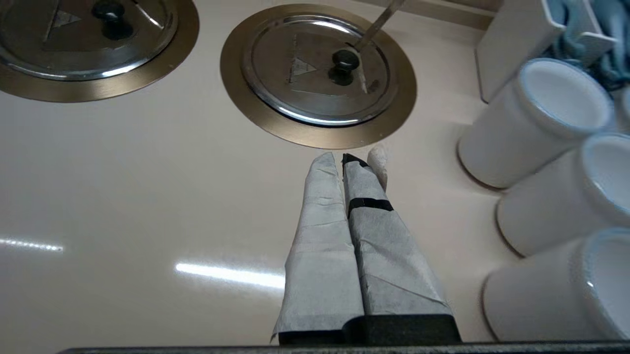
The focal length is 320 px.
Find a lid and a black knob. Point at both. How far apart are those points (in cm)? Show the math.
Lid: at (294, 44), depth ≈ 49.6 cm
Black knob: at (346, 62), depth ≈ 47.1 cm
Difference across the image ≈ 8.8 cm
Depth difference = 49.6 - 47.1 = 2.5 cm
Straight-line distance = sqrt(difference across the image^2 + depth difference^2) = sqrt(8.8^2 + 2.5^2) = 9.1 cm
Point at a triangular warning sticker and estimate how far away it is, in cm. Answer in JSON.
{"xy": [64, 18], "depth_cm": 44.5}
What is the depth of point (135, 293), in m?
0.30
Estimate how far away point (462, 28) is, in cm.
59.5
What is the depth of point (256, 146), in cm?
39.9
